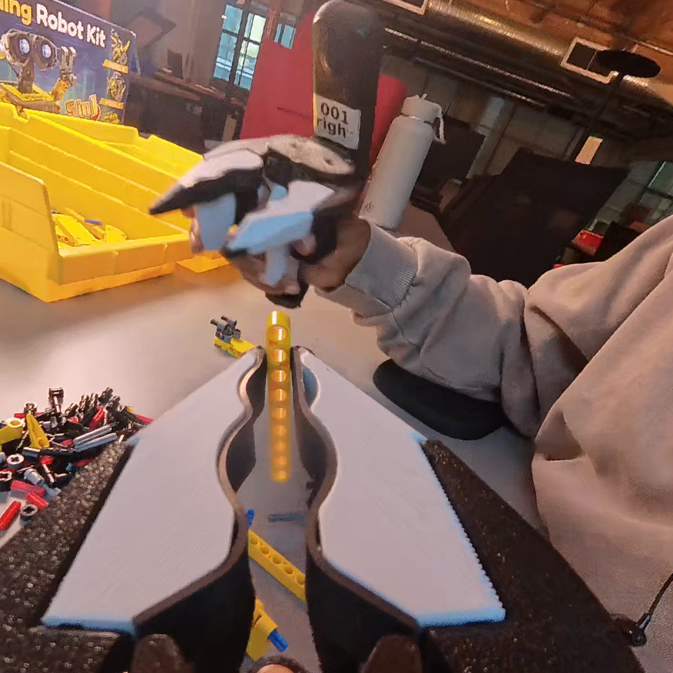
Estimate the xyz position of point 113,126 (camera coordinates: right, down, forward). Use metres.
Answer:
(-0.340, -0.303, 0.710)

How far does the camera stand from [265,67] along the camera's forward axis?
1.095 meters

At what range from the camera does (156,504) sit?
74 millimetres

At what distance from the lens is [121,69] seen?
2.312 feet

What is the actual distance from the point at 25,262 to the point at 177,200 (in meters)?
0.192

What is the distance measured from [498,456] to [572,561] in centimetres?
15.7

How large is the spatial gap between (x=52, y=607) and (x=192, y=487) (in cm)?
2.9

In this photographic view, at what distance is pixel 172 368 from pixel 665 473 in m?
0.339

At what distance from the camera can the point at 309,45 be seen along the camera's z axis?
42.21 inches

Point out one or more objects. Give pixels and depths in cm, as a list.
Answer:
- kit box [53, 51]: 60.5 cm

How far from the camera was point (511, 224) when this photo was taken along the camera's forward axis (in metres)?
1.380

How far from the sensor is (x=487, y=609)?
0.063 meters

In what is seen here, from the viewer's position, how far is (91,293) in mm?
433

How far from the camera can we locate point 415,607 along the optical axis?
2.43 inches

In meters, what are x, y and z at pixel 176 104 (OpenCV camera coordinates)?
(-0.330, -0.446, 0.967)
